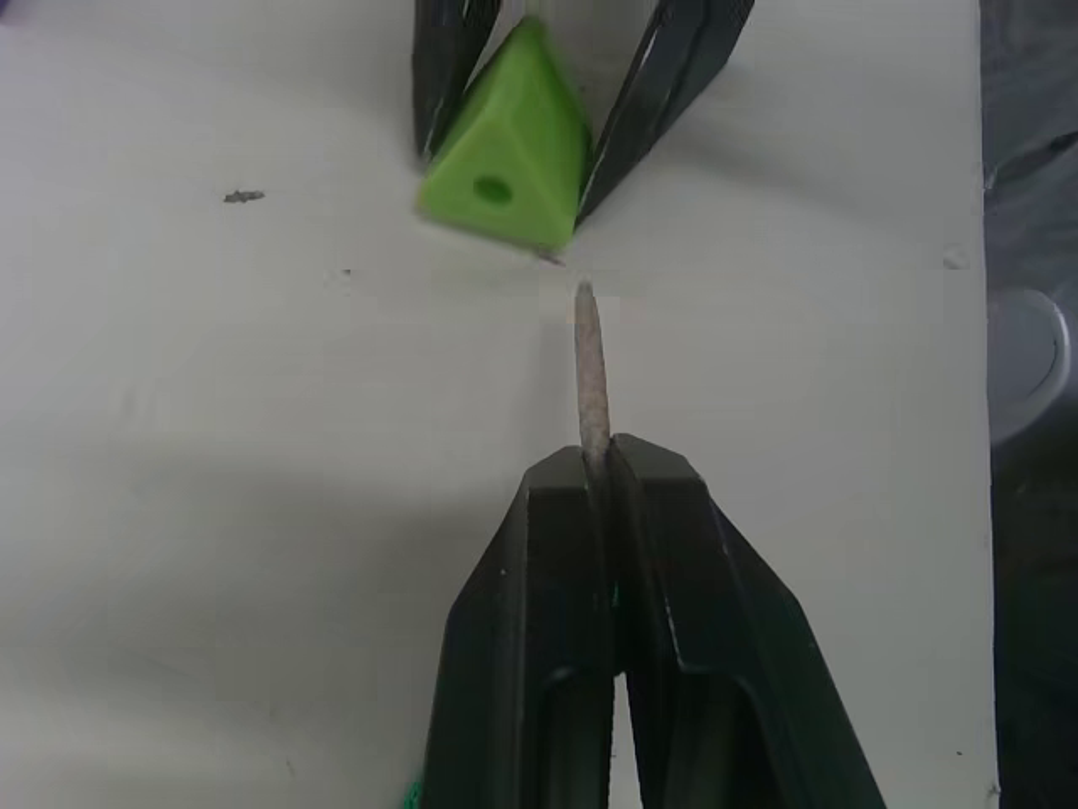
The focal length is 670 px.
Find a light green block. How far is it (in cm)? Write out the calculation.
Location: (507, 169)
Edges: (489, 235), (547, 38)
Span in pixels = √((547 - 489)² + (235 - 38)²) = 205 px
Physical span ≈ 4.0 cm
Depth = focal length × physical span / span in pixels = 670 × 4.0 / 205 = 13.1 cm
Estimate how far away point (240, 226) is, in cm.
12.6
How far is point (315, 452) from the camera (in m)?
0.114
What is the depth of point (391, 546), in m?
0.111
